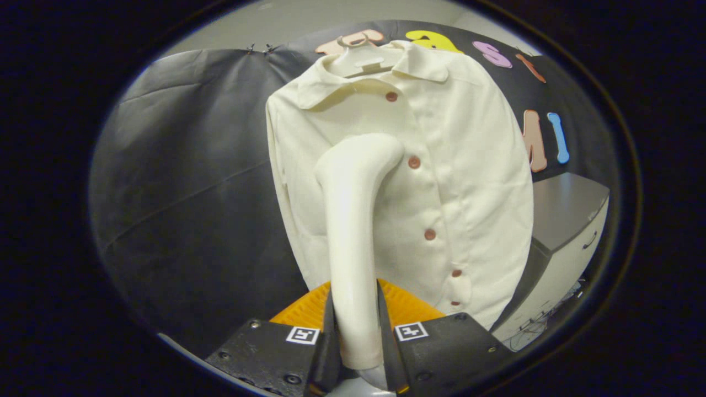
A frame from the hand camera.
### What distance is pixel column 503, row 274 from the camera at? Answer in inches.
7.4

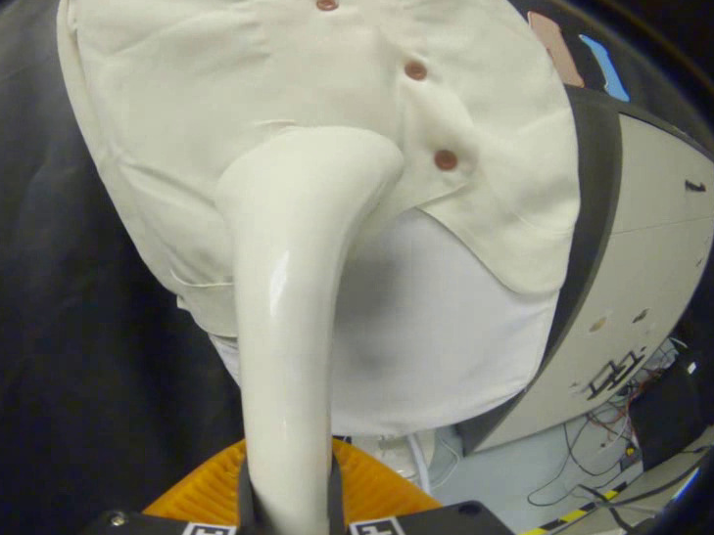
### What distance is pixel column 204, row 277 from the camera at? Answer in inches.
9.0

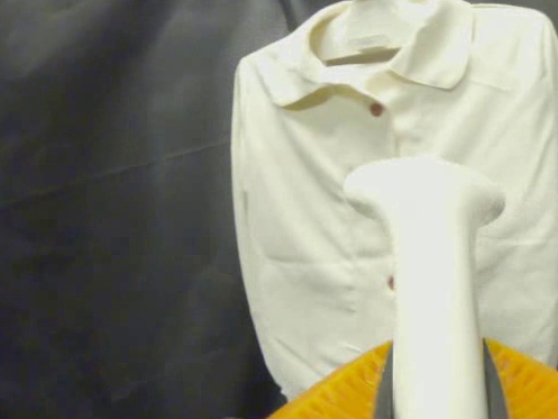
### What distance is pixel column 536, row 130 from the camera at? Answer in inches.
10.6

